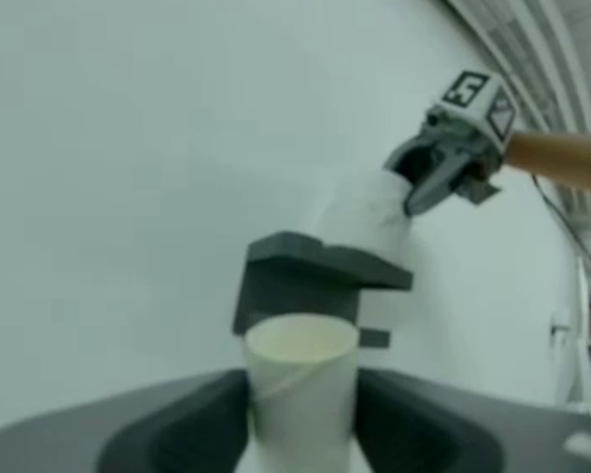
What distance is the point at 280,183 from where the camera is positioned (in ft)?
1.016

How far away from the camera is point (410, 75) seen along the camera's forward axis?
0.553 m

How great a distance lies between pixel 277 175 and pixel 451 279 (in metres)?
0.414

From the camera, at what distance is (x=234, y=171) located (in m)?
0.282

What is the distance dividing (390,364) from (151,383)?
32.1 cm

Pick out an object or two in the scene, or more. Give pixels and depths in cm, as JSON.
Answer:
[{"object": "cardboard tube", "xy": [303, 420], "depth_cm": 7.7}]

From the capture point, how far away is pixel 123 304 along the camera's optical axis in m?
0.205

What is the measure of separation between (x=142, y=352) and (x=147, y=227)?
0.384ft

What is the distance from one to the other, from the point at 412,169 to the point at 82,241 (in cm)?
39.3

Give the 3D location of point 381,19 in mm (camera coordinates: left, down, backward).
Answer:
(-227, -584, -555)

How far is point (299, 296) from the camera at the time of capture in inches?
11.49

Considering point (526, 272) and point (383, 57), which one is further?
point (526, 272)

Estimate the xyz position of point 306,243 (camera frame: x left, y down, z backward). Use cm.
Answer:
(-0.9, 0.5, -19.9)

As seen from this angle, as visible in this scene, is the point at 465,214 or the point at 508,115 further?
the point at 465,214

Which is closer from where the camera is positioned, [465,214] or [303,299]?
[303,299]

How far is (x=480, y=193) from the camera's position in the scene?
30.8 cm

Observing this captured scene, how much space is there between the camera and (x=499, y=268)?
63.6 centimetres

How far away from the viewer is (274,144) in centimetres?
31.5
